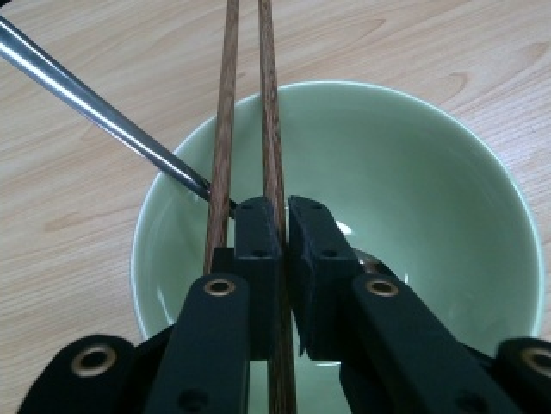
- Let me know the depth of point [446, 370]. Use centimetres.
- 5.7 centimetres, roughly.
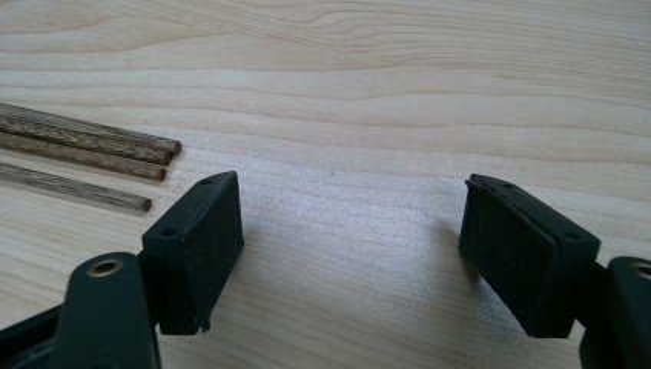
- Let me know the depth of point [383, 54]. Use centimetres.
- 16.6 centimetres, roughly.
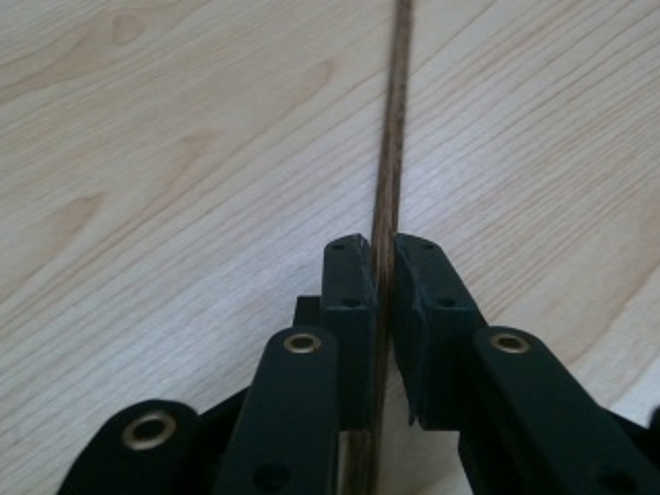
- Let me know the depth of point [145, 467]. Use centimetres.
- 5.2 centimetres, roughly.
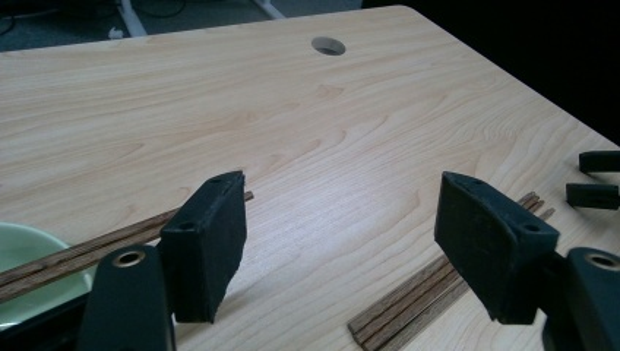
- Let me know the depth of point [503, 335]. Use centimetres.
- 26.3 centimetres, roughly.
